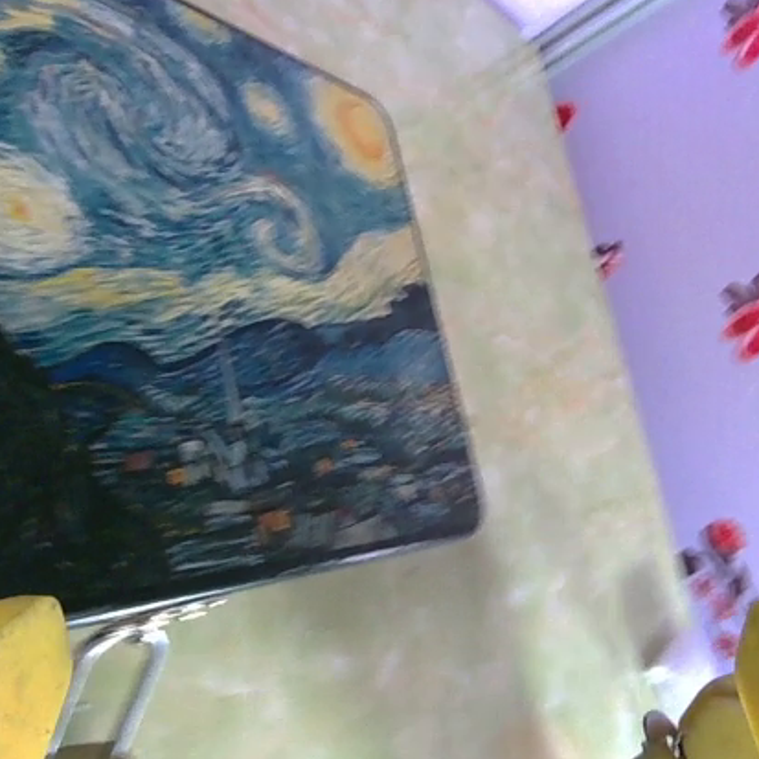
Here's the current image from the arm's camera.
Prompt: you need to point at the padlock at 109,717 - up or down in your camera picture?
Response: down

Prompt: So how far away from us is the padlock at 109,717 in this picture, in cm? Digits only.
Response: 22.2

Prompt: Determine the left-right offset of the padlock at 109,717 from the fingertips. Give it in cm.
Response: left: 9.0

